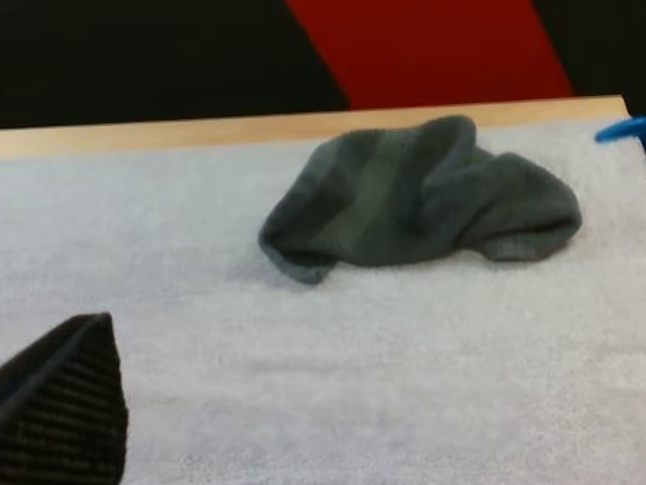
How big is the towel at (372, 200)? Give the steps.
Real size ≈ 22.3 cm
Edge pixels: (272, 212), (560, 180)
Size in pixels = √((560 − 272)² + (212 − 180)²) = 290 px
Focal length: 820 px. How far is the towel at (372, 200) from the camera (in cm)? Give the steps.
Distance from the camera = focal length × real size ÷ size in pixels = 820 × 22.3 ÷ 290 = 63.1 cm
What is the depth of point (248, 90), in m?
1.023
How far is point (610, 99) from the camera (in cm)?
78.9
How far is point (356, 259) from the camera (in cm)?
64.2
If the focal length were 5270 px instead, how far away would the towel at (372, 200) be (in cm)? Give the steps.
Distance from the camera = focal length × real size ÷ size in pixels = 5270 × 22.3 ÷ 290 = 405.2 cm
